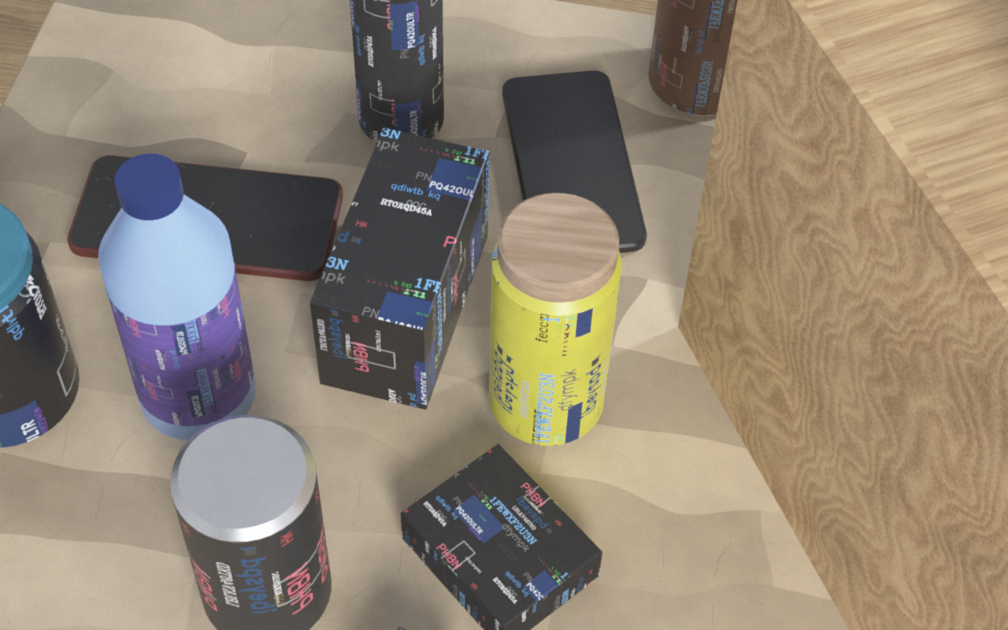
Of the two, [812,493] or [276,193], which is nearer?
[812,493]

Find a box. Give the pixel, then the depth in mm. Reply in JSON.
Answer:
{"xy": [402, 268], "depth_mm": 890}

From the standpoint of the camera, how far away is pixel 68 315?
0.964 meters

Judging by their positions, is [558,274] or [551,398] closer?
[558,274]

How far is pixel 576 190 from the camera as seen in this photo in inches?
39.93

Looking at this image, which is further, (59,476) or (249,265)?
(249,265)

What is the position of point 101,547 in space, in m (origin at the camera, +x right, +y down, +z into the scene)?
(-0.209, 0.121, 0.880)

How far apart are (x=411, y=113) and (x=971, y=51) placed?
15.72 inches

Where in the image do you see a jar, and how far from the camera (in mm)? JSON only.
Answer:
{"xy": [552, 317], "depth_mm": 816}

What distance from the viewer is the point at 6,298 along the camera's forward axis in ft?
2.704

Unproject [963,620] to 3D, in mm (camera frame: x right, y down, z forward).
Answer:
(199, 132, 734)

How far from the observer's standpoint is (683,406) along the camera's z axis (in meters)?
0.938

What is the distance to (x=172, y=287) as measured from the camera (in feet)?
2.663

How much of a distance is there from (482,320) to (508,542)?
0.160 metres

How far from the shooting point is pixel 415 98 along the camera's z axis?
1001mm

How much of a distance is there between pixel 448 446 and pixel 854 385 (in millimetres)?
247

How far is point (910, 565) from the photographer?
2.520ft

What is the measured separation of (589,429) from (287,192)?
0.239 meters

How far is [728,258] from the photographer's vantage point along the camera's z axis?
0.863 metres
